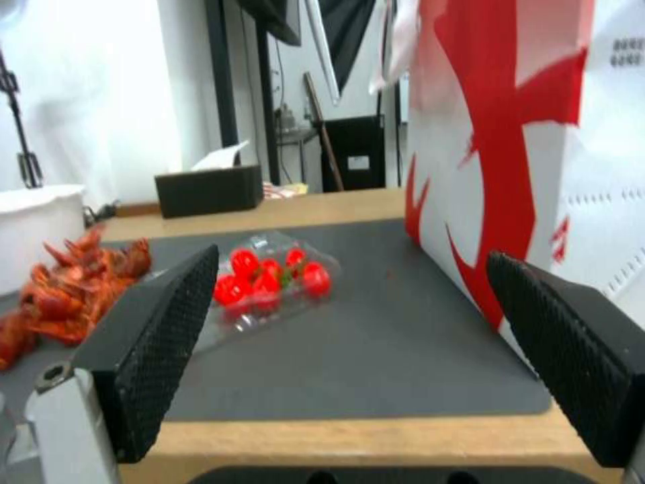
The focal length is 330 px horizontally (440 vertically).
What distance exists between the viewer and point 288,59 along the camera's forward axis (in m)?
2.754

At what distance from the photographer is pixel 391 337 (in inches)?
11.39

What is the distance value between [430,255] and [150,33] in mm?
789

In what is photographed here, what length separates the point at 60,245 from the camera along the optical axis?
1.633 feet

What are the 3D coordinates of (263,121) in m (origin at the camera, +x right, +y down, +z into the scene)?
(-0.260, -0.386, 1.399)

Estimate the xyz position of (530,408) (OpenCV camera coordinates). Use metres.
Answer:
(0.132, 0.080, 0.206)

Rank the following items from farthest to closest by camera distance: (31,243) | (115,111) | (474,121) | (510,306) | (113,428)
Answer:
1. (115,111)
2. (31,243)
3. (474,121)
4. (510,306)
5. (113,428)

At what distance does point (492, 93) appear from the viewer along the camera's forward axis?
23.6 cm

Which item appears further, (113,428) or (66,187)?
(66,187)

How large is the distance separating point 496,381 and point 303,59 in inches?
111.65

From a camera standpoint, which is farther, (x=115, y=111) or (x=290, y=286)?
(x=115, y=111)

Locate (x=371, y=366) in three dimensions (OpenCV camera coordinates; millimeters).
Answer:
(38, 75, 260)

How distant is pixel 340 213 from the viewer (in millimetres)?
669

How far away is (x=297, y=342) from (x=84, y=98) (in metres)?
0.899

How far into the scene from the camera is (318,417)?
0.221 meters

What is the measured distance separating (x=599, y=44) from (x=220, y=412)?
28.6 cm

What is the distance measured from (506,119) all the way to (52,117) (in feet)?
3.623

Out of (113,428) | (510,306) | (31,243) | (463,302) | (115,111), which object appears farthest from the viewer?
(115,111)

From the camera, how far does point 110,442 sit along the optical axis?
72 mm

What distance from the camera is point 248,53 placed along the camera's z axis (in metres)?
1.236

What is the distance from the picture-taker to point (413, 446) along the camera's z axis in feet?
0.633

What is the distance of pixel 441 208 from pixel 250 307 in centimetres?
21.0

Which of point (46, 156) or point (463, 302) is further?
point (46, 156)
